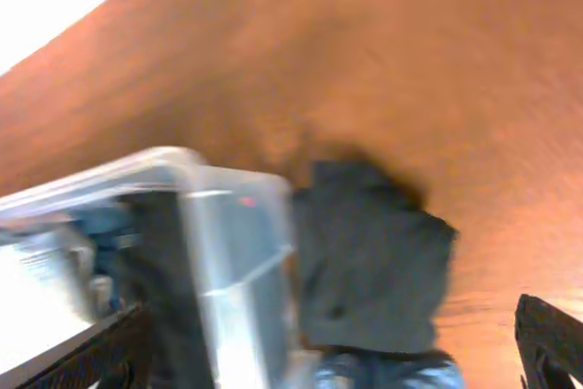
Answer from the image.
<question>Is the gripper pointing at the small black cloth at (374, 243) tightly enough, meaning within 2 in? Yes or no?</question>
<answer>No.</answer>
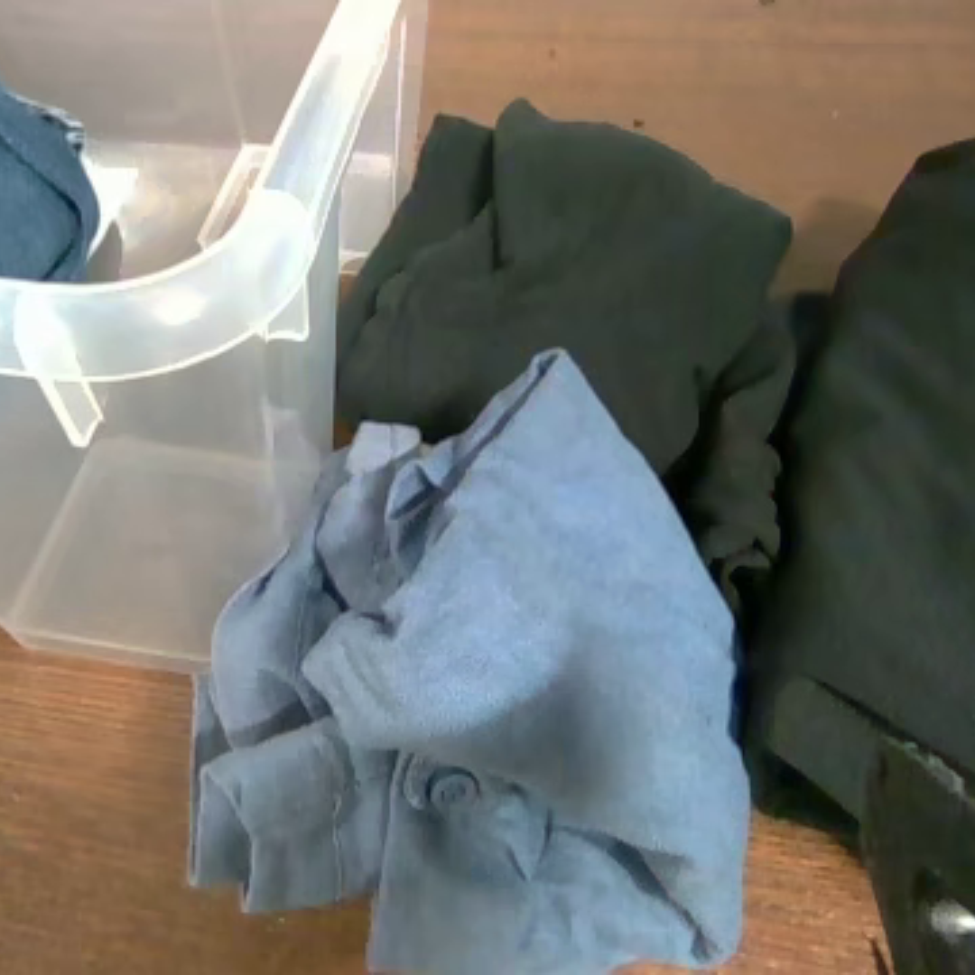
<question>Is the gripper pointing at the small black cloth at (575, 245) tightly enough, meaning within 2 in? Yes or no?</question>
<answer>No.</answer>
